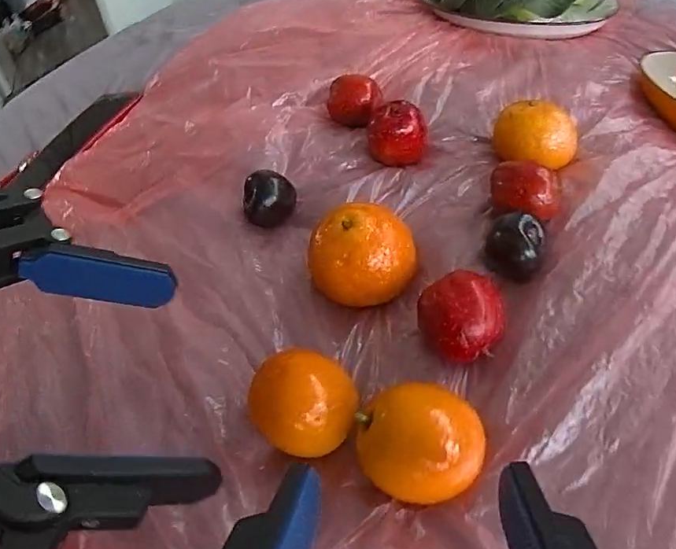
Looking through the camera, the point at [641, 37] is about 34.5 centimetres away.
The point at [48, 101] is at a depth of 46.4 centimetres.
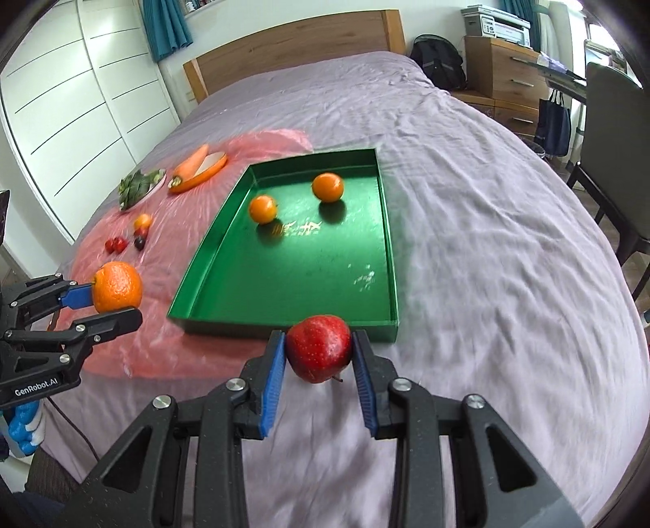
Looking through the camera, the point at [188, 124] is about 113.7 centimetres away.
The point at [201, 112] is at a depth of 117.5 centimetres.
